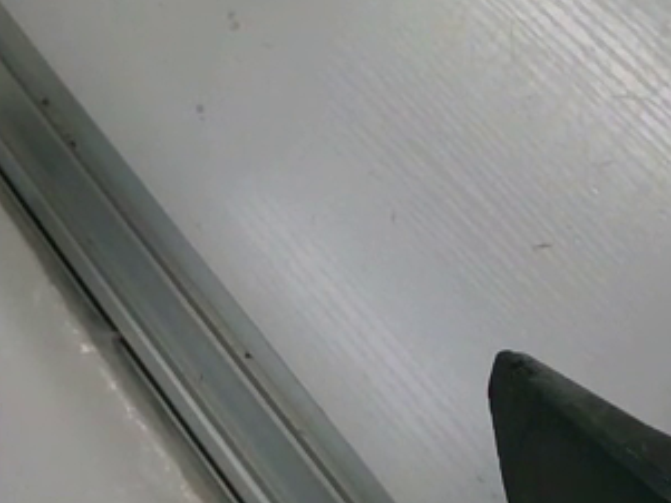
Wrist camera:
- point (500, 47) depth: 32 cm.
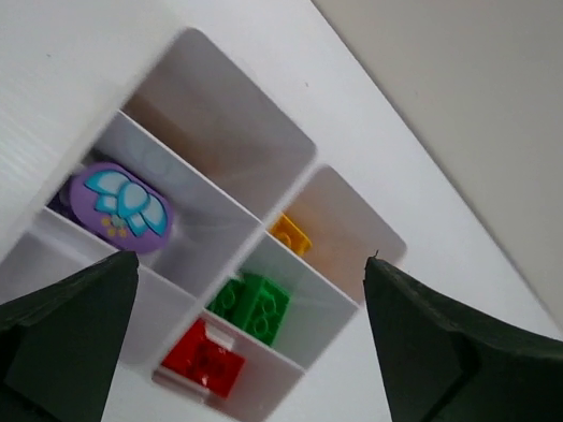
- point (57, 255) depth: 23 cm.
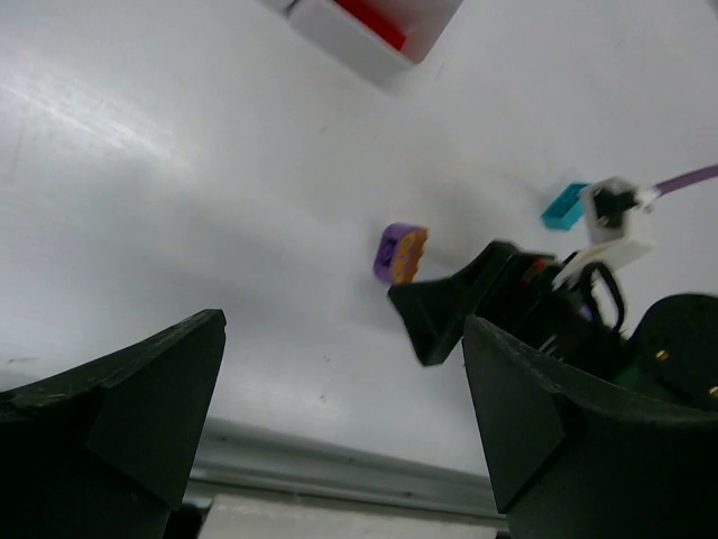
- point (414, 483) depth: 53 cm.
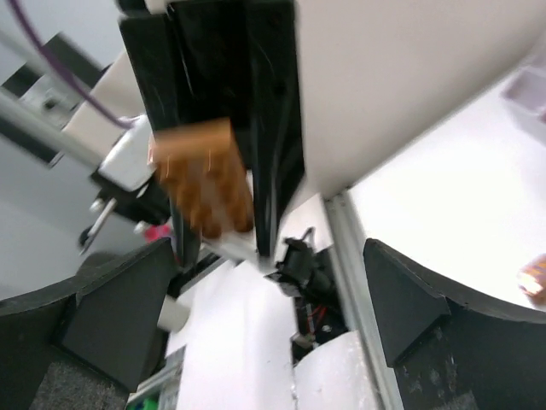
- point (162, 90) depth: 16 cm.
